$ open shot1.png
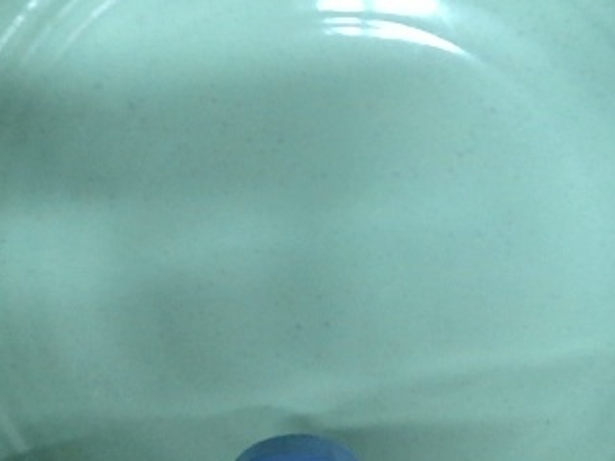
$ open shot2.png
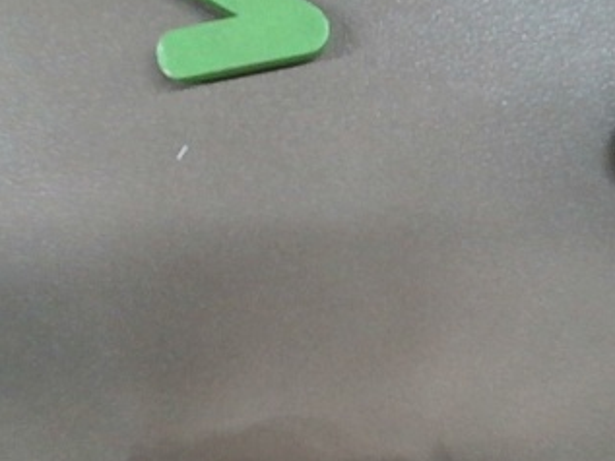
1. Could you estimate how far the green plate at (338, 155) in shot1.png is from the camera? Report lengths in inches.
6.3
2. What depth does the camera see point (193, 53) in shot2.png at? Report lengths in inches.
5.4
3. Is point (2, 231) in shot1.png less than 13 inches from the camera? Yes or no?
Yes.
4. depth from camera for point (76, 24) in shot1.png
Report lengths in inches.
6.1
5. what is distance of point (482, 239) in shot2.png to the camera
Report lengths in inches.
5.7
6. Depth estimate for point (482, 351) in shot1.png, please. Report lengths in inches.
6.6
